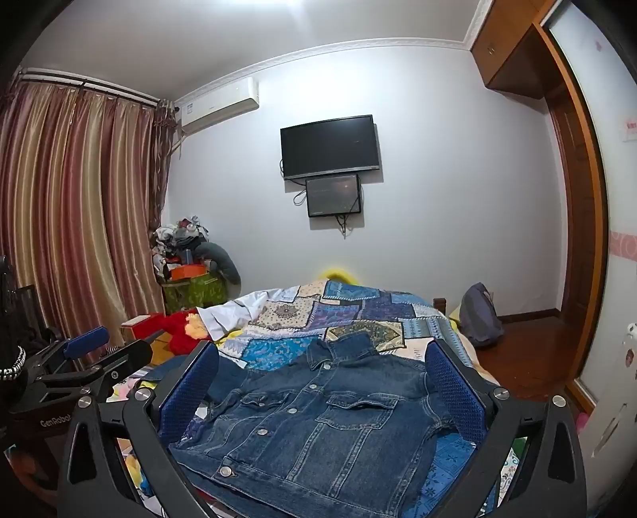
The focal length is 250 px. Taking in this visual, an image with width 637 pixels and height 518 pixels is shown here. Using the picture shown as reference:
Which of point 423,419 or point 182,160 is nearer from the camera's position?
point 423,419

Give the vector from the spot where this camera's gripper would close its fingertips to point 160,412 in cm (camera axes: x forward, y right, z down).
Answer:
(-7.1, -5.5, 1.2)

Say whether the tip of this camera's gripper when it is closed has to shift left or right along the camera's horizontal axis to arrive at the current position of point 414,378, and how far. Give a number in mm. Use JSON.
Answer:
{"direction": "right", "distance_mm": 198}

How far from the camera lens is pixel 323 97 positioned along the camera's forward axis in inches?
65.85

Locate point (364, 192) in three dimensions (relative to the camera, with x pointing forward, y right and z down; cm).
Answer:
(176.7, 32.9, -57.9)

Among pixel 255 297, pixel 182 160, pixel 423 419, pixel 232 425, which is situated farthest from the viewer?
pixel 182 160

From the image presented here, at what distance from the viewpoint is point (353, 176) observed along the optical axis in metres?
1.693

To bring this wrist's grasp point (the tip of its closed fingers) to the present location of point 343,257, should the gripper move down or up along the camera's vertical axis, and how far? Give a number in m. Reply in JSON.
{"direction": "up", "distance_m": 0.128}

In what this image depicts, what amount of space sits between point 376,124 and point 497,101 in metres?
1.193

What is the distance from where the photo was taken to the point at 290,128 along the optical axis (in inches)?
68.21

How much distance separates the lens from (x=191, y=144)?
6.674ft

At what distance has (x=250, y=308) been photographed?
3.677 feet

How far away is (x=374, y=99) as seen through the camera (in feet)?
5.211

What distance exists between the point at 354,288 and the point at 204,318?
0.707 meters

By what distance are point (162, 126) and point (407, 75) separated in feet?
7.905

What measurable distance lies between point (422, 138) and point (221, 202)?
1.808 meters

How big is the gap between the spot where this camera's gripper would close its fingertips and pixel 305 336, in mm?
672

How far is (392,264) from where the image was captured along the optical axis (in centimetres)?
182.7

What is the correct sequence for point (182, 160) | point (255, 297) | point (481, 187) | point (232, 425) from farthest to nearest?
point (182, 160)
point (481, 187)
point (255, 297)
point (232, 425)

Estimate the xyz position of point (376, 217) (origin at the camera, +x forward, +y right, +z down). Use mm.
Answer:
(1787, 413, -386)

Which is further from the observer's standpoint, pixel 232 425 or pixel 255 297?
pixel 255 297

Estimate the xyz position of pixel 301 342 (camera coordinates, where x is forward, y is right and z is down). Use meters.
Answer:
(0.758, -0.063, 0.235)

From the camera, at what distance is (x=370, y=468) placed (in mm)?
229

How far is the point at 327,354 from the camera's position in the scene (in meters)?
0.649

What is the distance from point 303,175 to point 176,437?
189.6 centimetres

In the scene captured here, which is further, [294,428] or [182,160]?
[182,160]

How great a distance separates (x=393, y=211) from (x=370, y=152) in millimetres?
478
